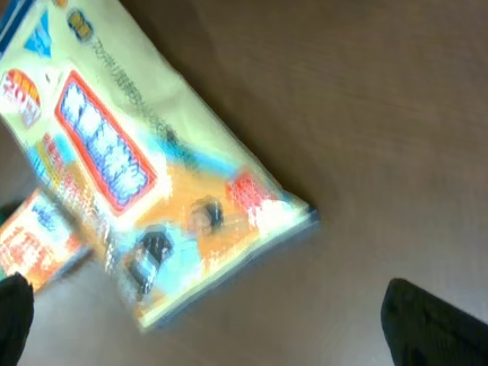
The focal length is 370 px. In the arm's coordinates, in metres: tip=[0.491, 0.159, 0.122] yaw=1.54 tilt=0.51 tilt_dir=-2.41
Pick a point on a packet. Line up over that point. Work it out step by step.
Packet: pixel (175, 200)
Spot straight below the gripper: (278, 215)
Offset right in the image ≈ -0.056 m
Offset up in the image ≈ 0.005 m
Image right, in the arm's axes = (cos(yaw), sin(yaw)) = (cos(1.54), sin(1.54)) = (0.031, 1.000)
Image up, in the arm's axes = (-sin(yaw), cos(yaw)) = (-1.000, 0.031)
Move = offset right · image right + offset up · image up = -0.056 · (0.031, 1.000) + 0.005 · (-1.000, 0.031) = (-0.007, -0.056) m
New position = tip + move = (0.491, 0.159) + (-0.007, -0.056) = (0.484, 0.103) m
Distance to move = √((-0.007)² + (-0.056)²) = 0.056 m
Lined up before moving (within 0.02 m)? 0.056 ≥ 0.02, so no
